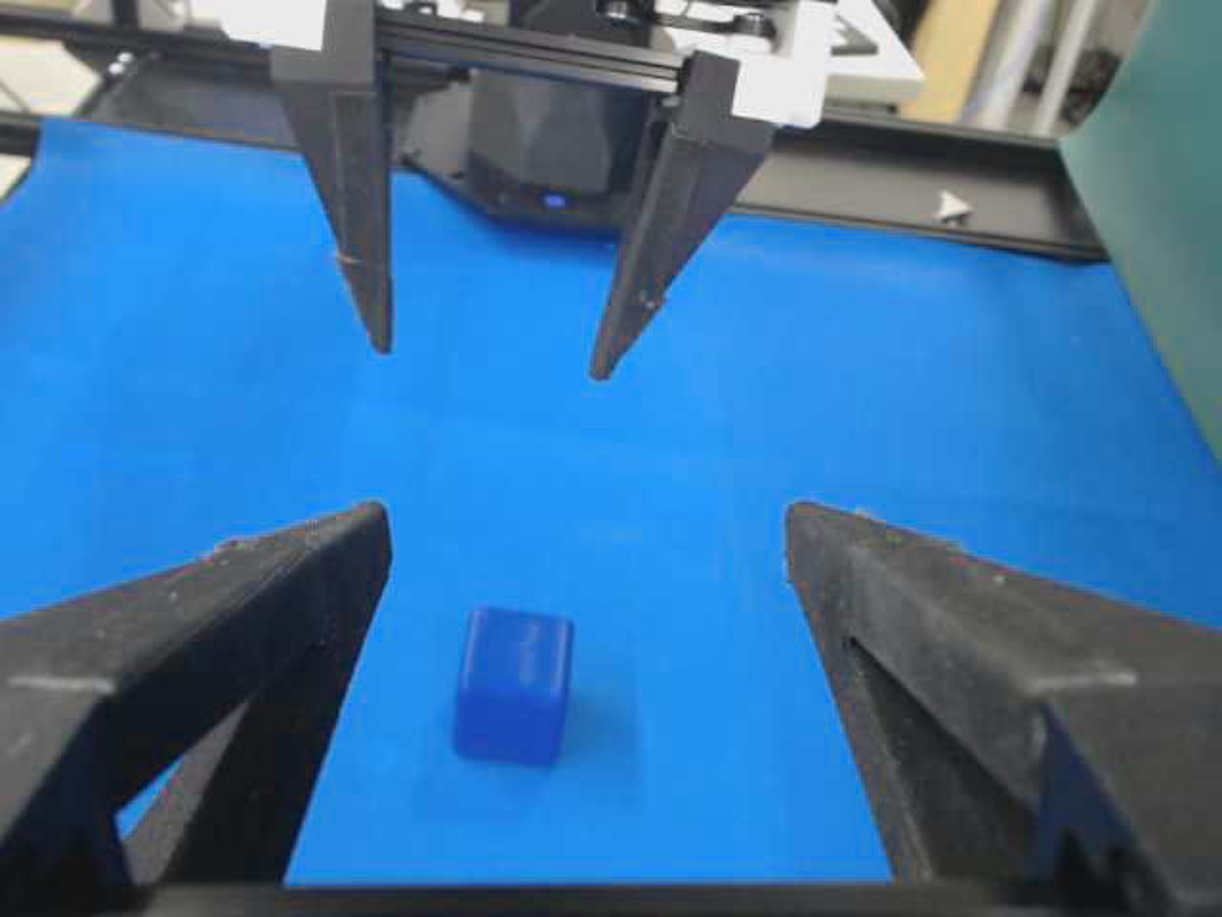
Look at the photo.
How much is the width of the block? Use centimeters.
3.7 cm

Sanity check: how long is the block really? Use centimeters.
5.4 cm

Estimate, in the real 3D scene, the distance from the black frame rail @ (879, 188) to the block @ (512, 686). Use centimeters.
52.6 cm

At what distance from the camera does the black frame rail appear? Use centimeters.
82.4 cm

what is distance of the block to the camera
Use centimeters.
42.2 cm

